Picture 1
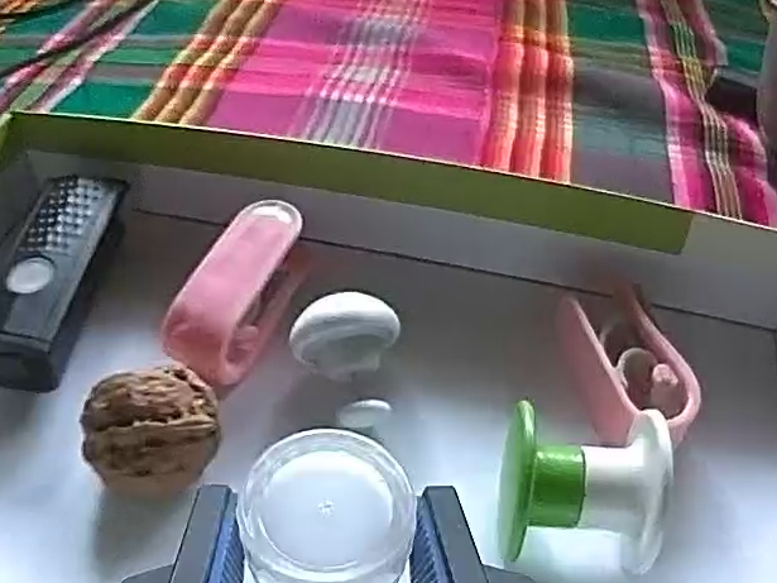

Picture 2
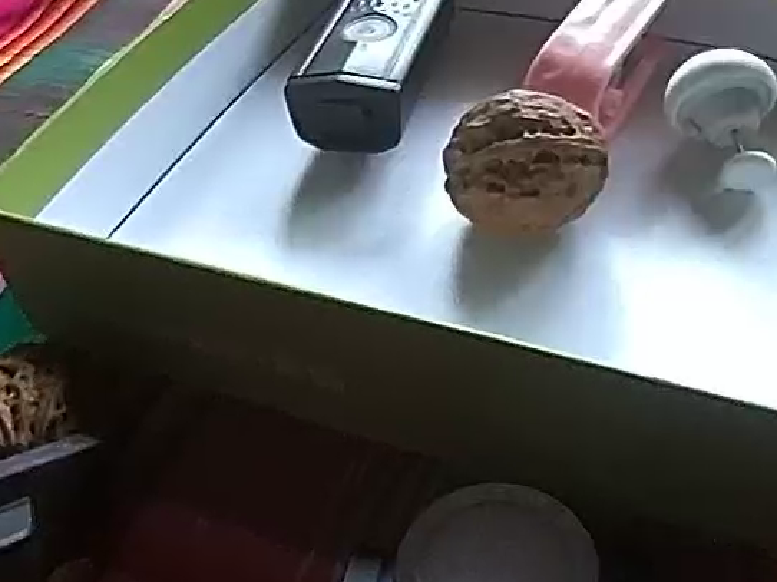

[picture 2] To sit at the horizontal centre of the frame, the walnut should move left.
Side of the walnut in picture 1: left.
